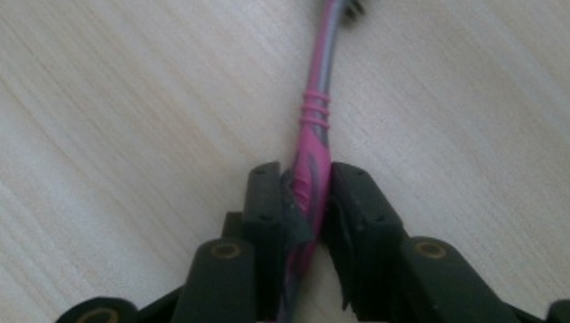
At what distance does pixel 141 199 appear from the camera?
11.6cm

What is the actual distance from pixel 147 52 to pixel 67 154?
1.66 inches

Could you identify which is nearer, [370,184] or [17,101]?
[370,184]

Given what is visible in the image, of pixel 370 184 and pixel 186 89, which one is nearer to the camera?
pixel 370 184

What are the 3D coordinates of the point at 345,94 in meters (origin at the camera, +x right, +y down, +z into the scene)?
(0.020, -0.022, 0.120)

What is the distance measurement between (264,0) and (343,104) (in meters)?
0.042

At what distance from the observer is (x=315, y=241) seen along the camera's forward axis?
94 mm

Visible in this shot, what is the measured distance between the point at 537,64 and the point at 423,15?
1.63 inches

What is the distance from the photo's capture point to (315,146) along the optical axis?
0.094m

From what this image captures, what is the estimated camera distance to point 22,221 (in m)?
0.113

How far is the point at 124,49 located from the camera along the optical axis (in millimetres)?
115

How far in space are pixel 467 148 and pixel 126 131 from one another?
11.2cm

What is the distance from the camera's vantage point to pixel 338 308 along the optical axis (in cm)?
11.9

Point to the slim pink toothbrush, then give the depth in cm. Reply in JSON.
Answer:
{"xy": [316, 126], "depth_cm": 9.8}

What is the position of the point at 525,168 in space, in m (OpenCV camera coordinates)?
(0.080, 0.002, 0.123)

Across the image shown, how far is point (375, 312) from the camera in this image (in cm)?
7.7

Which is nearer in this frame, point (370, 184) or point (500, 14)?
point (370, 184)

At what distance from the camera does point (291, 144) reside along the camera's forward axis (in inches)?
4.69
